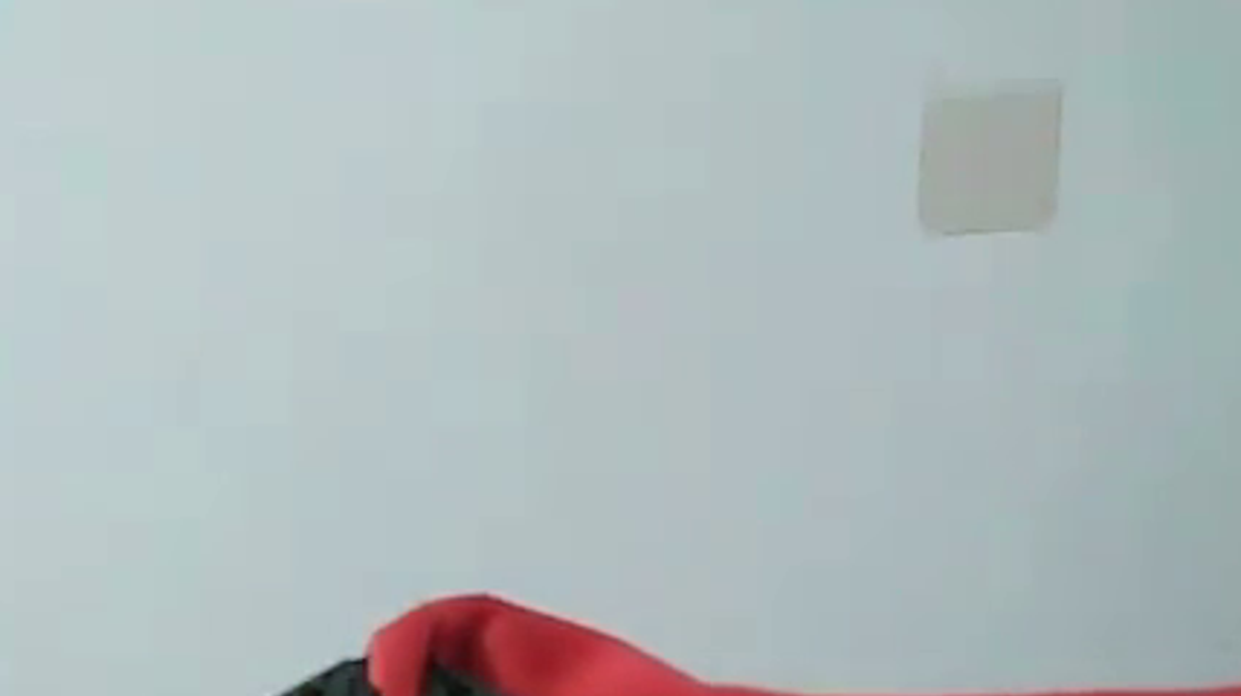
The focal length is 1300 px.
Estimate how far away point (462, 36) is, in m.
0.554
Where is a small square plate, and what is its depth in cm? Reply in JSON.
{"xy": [995, 160], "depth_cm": 56.0}
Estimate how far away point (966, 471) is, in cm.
58.6
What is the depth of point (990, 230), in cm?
56.6
